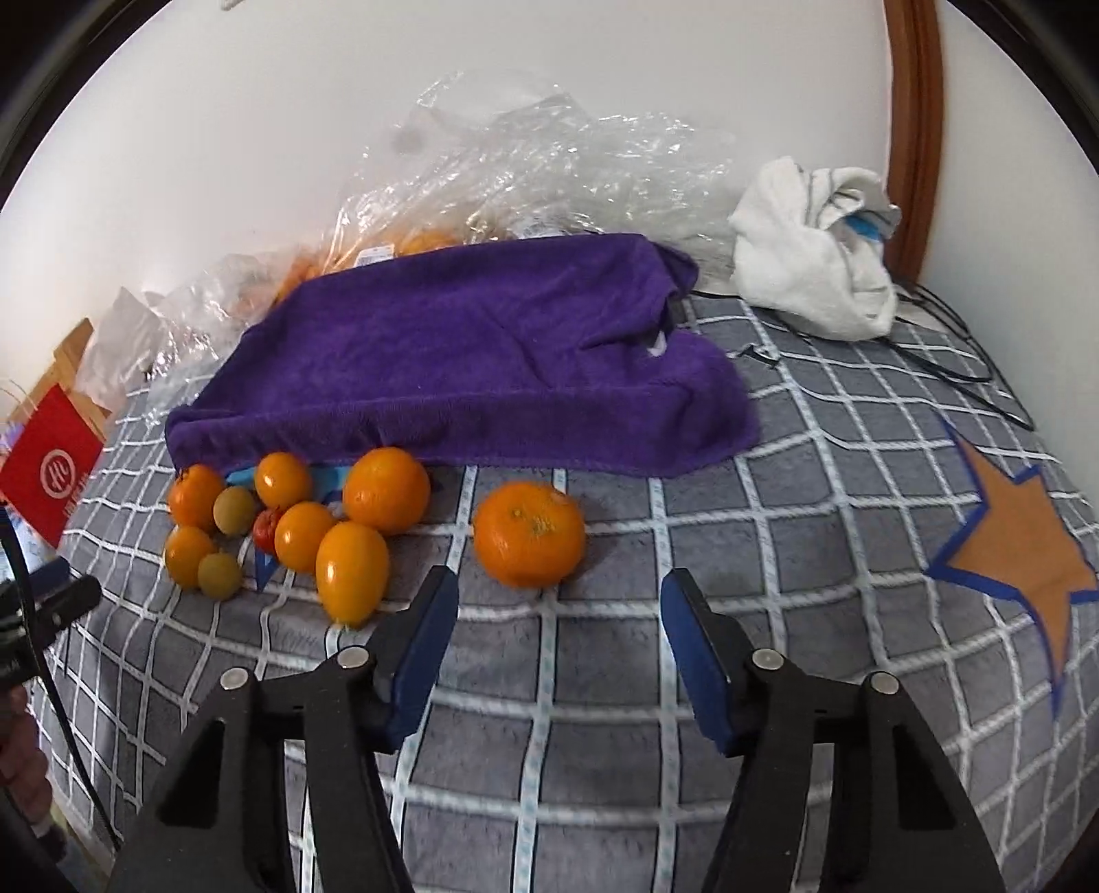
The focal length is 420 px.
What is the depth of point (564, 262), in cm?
30.7
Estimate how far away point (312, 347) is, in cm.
29.8
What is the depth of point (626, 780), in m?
0.104
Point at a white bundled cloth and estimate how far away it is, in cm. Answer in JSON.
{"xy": [810, 233], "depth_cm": 21.4}
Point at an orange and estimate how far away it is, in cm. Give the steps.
Position in the image: (528, 528)
Opposite edges: (474, 534), (584, 534)
Span in pixels = 584 - 474 = 110 px
True span ≈ 4.0 cm
Depth = focal length × true span / span in pixels = 420 × 4.0 / 110 = 15.3 cm
